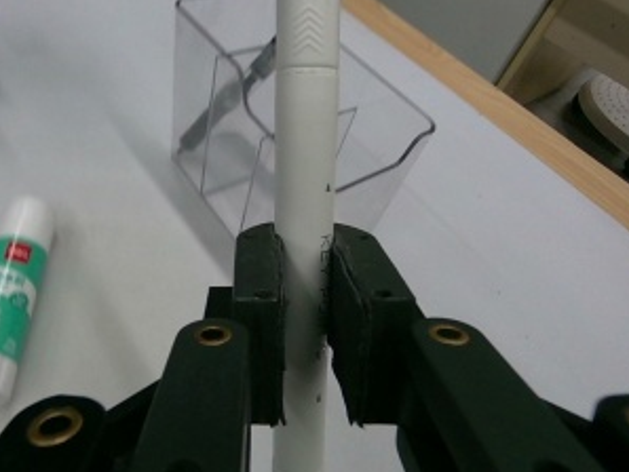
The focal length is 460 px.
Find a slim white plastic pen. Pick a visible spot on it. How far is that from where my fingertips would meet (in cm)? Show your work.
Where the fingertips would meet: pixel (297, 258), depth ≈ 11.2 cm
Slim white plastic pen: pixel (305, 138), depth ≈ 8.8 cm
Ahead = object depth − fingertip depth = 8.8 − 11.2 = -2.4 cm
Right of the fingertips ≈ 0.0 cm
Down from the fingertips ≈ -2.5 cm
Straight-line distance = √(ahead² + right² + down²) = √((-2.4)² + 0.0² + (-2.5)²) = 3.5 cm
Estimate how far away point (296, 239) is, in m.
0.092
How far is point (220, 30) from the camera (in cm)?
25.0
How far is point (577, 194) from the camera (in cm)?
35.1
